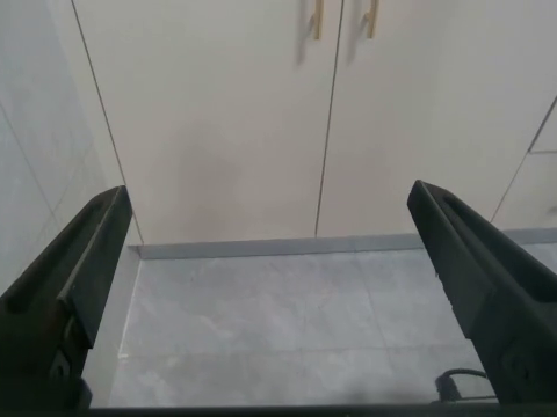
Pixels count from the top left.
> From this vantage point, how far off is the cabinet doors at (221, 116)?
0.661 metres
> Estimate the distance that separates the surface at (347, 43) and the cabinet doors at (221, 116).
0.236 metres
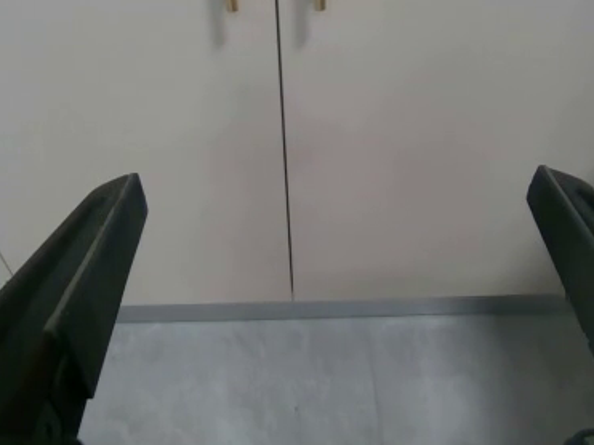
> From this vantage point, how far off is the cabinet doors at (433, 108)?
0.562 metres
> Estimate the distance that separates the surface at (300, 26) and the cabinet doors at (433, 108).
0.169 metres
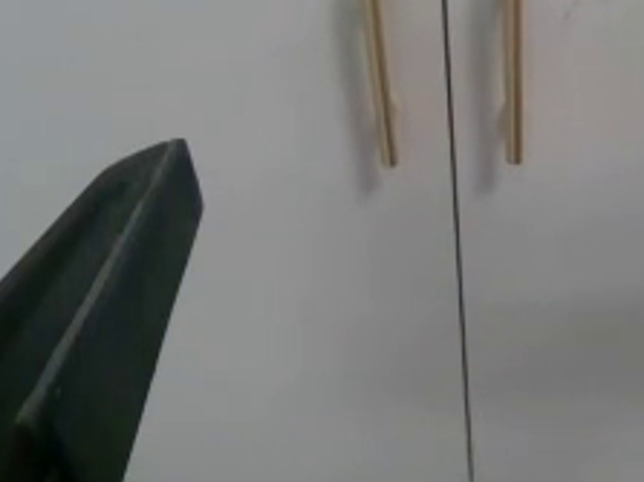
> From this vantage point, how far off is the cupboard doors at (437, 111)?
0.592 metres
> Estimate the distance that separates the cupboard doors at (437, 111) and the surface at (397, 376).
0.270 metres
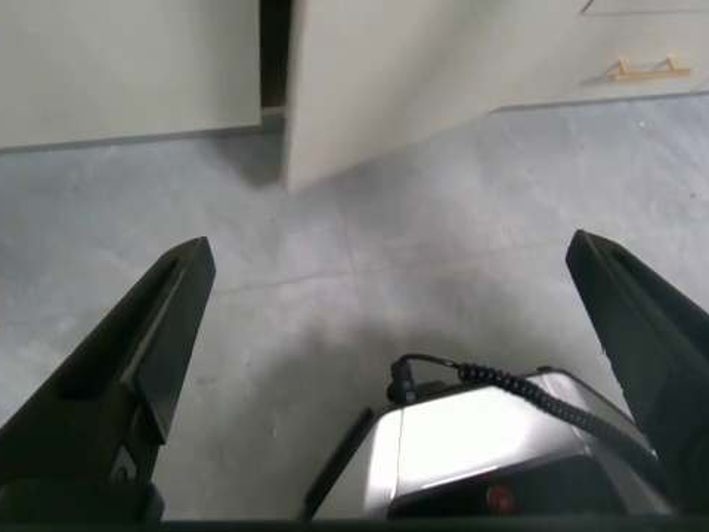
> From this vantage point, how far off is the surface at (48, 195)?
0.725 metres
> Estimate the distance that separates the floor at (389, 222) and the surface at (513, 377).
0.363 metres
